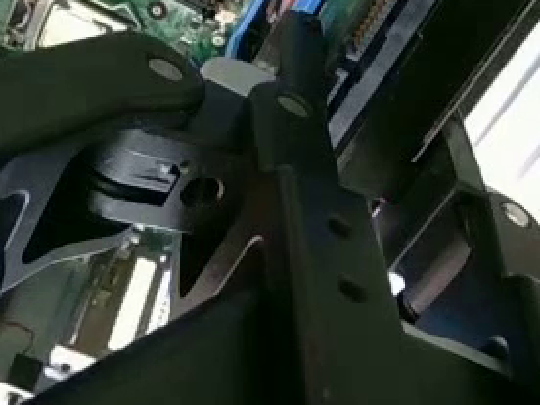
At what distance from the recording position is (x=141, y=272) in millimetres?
523

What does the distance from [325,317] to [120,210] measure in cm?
4.4

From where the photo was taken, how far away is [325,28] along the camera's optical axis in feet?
0.483

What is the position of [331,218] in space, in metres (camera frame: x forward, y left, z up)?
(0.094, -0.007, -0.002)

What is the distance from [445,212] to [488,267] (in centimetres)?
1.8

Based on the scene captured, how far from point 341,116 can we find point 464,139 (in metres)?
0.023

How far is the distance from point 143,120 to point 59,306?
15.15 inches

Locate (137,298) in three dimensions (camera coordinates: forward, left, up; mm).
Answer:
(504, 84, -60)

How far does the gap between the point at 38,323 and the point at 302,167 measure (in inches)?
14.66

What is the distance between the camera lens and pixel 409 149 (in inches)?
5.33

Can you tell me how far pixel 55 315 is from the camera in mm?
457

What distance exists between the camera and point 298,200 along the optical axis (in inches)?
3.68

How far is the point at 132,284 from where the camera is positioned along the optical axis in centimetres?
51.1

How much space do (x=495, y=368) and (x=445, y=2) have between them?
0.191ft

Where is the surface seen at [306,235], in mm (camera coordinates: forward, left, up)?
(88, -4, -4)

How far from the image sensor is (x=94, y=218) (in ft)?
0.360

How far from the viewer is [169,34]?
44.9cm

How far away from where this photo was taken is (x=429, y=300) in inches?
4.96
